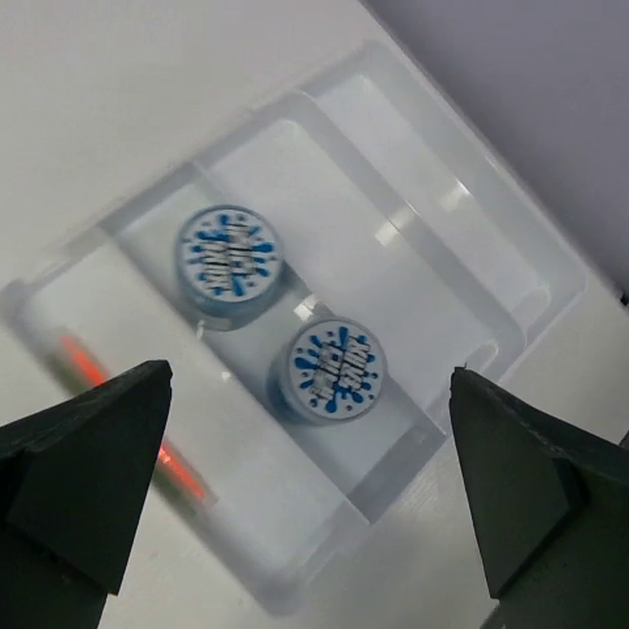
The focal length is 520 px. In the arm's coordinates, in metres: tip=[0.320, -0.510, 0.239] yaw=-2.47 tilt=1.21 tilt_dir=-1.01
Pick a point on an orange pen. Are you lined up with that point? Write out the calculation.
Orange pen: pixel (76, 357)
Where the gripper would land, going straight down: (230, 437)
Error right in the image ≈ -0.102 m
Error up in the image ≈ 0.047 m
Image right, in the arm's axes = (cos(yaw), sin(yaw)) = (cos(-2.47), sin(-2.47)) = (-0.783, -0.622)
Image up, in the arm's axes = (-sin(yaw), cos(yaw)) = (0.622, -0.783)
Move = error right · image right + error up · image up = -0.102 · (-0.783, -0.622) + 0.047 · (0.622, -0.783) = (0.109, 0.027) m
Target = tip + move = (0.320, -0.510) + (0.109, 0.027) = (0.429, -0.483) m
Distance to move = √(0.109² + 0.027²) = 0.112 m
Lined up (within 0.02 m)? 0.112 ≥ 0.02, so no
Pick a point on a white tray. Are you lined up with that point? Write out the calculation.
White tray: pixel (524, 282)
Where the gripper would land, going straight down: (230, 437)
Error right in the image ≈ 0.236 m
Error up in the image ≈ 0.133 m
Image right, in the arm's axes = (cos(yaw), sin(yaw)) = (cos(-2.47), sin(-2.47)) = (-0.783, -0.622)
Image up, in the arm's axes = (-sin(yaw), cos(yaw)) = (0.622, -0.783)
Move = error right · image right + error up · image up = 0.236 · (-0.783, -0.622) + 0.133 · (0.622, -0.783) = (-0.102, -0.251) m
Target = tip + move = (0.320, -0.510) + (-0.102, -0.251) = (0.218, -0.761) m
Distance to move = √((-0.102)² + (-0.251)²) = 0.271 m
Lined up (within 0.02 m)? 0.271 ≥ 0.02, so no
